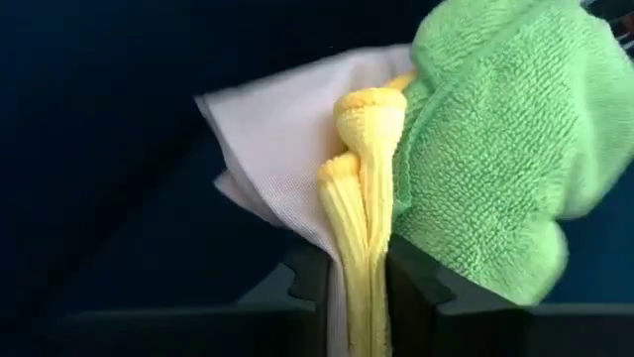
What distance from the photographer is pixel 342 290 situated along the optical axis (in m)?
0.080

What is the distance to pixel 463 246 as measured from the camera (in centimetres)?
10.4

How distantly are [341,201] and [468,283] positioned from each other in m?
0.035

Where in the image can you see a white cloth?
(282,149)

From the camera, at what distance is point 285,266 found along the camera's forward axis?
7.2 cm

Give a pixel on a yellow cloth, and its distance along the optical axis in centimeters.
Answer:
(362, 199), 8.6 centimeters

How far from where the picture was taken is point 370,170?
0.285 feet

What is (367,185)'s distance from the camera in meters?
0.086

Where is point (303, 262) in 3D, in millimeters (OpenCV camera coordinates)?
(-3, 19, 74)

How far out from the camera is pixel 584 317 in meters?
0.035

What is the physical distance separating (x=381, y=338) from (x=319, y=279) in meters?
0.027

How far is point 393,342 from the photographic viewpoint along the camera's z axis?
7.7cm

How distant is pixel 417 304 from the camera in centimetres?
6.4

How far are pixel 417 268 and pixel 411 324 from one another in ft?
0.040

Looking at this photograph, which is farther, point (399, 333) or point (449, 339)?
point (399, 333)

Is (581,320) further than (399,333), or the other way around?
(399,333)

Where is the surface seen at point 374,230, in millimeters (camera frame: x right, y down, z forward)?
(15, 13, 83)

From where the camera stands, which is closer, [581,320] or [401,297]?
[581,320]
